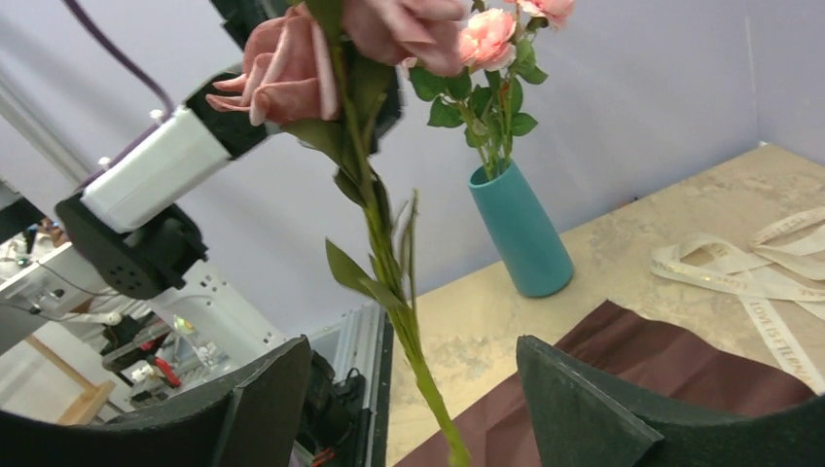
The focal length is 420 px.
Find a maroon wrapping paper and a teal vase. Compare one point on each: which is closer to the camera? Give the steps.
Maroon wrapping paper: pixel (645, 350), depth: about 49.0 cm
Teal vase: pixel (517, 221), depth: about 59.7 cm
Depths: 49.0 < 59.7
Closer to the camera: maroon wrapping paper
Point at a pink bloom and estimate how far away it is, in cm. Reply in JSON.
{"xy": [485, 48], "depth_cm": 45.8}
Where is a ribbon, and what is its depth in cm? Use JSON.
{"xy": [737, 274], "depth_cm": 51.9}
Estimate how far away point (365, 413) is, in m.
0.643
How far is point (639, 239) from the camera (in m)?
0.656
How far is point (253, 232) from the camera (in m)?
0.810
